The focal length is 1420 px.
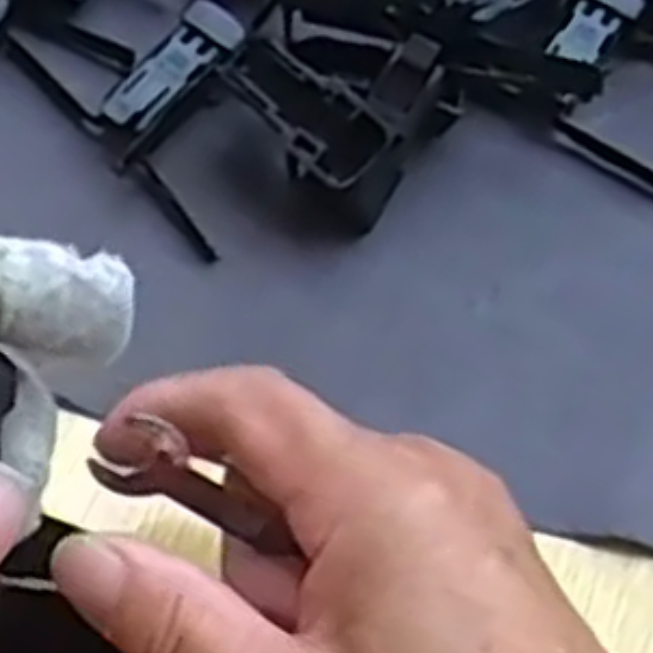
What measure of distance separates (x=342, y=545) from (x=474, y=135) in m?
0.169

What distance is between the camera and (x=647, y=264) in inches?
15.01

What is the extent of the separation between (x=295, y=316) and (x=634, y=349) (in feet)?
0.284

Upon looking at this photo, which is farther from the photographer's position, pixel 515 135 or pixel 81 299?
pixel 515 135

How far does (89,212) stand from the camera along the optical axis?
0.366m

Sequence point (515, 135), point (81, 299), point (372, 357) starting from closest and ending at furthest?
point (81, 299) < point (372, 357) < point (515, 135)

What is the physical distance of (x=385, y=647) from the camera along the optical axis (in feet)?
0.802

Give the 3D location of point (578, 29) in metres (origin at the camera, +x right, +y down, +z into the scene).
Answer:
(0.068, -0.080, 0.396)

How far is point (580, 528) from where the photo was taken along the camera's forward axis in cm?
33.8

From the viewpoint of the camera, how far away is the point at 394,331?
0.362 meters

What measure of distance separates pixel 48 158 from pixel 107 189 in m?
0.018

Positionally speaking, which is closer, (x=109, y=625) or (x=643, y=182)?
(x=109, y=625)

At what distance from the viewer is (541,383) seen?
1.179ft

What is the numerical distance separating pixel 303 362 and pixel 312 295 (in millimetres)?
20

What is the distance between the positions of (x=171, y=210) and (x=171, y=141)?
0.022 meters

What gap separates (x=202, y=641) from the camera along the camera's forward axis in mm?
253

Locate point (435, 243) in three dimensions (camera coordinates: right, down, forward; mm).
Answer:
(28, -22, 377)

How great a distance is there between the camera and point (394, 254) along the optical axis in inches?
14.73

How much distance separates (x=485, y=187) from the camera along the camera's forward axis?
1.268 feet

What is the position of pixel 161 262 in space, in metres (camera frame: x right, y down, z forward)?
(-0.042, -0.016, 0.361)

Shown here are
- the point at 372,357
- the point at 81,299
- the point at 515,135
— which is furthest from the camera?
the point at 515,135

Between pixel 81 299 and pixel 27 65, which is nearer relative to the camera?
pixel 81 299
